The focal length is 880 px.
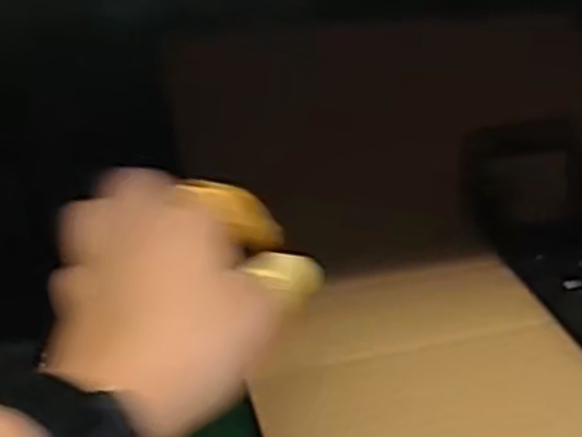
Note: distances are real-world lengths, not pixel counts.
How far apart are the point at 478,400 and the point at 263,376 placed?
0.329 ft

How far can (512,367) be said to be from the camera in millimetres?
421

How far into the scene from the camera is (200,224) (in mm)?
321

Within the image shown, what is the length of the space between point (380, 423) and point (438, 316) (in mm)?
83

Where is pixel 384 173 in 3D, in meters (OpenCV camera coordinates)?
(0.065, -0.031, 0.604)

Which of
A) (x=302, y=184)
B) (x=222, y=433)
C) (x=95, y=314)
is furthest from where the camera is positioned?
(x=302, y=184)

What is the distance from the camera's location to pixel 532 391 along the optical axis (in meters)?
0.409

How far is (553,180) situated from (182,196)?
264mm

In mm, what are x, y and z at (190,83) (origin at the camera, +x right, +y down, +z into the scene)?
(-70, -96, 633)

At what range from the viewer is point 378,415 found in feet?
1.307

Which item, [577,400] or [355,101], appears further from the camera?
[355,101]

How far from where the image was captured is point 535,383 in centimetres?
41.1

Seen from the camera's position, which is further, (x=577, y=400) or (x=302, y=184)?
(x=302, y=184)

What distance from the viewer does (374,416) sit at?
39.8cm

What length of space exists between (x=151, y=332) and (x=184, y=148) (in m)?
0.328

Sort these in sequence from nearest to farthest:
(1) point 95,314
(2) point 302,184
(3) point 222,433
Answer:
(1) point 95,314
(3) point 222,433
(2) point 302,184

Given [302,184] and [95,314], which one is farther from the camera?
[302,184]

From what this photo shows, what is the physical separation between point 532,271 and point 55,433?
292 mm

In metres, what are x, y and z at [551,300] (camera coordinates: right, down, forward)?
(0.136, 0.043, 0.447)

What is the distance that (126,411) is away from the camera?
0.851 ft

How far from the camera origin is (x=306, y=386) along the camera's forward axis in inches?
16.05

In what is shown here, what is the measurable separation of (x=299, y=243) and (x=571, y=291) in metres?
0.176

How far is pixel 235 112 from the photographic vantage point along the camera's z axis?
2.031ft
